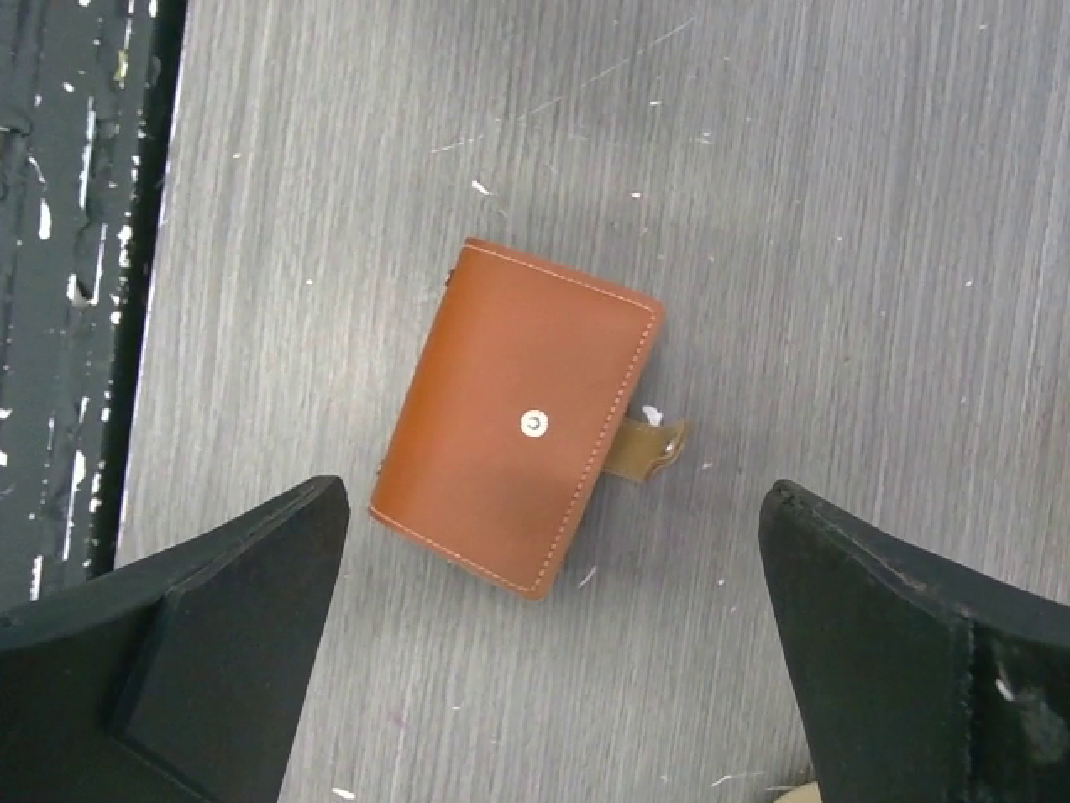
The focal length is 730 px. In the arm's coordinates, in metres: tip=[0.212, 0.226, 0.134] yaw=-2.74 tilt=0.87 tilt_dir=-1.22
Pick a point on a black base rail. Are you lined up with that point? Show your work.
Black base rail: at (9, 247)
Spot straight below the gripper: (533, 466)
Gap right in the picture ≈ -0.190 m
Gap up in the picture ≈ 0.076 m
Picture right, in the arm's axes = (cos(yaw), sin(yaw)) = (cos(-2.74), sin(-2.74)) = (-0.920, -0.391)
Picture up, in the arm's axes = (-sin(yaw), cos(yaw)) = (0.391, -0.920)
Move = gap right * picture right + gap up * picture up = -0.190 * (-0.920, -0.391) + 0.076 * (0.391, -0.920) = (0.205, 0.004) m
Target = tip + move = (0.212, 0.226) + (0.205, 0.004) = (0.417, 0.230) m
Distance to move = sqrt(0.205^2 + 0.004^2) = 0.205 m
Lined up (within 0.02 m)? 0.205 >= 0.02, so no
